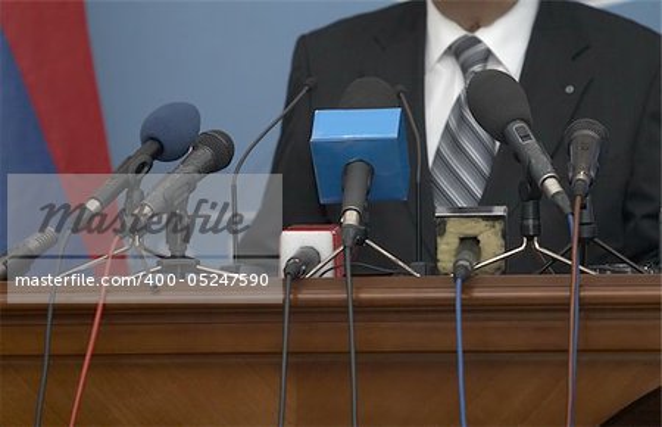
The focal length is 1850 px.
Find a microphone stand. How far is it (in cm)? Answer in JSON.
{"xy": [530, 230], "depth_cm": 280.6}
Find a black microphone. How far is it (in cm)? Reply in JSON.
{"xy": [253, 145], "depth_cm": 321.7}
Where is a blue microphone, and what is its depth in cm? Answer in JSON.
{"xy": [361, 152], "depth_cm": 283.4}
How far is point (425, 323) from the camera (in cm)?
271.9
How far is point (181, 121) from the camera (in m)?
2.957
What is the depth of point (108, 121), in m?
4.098
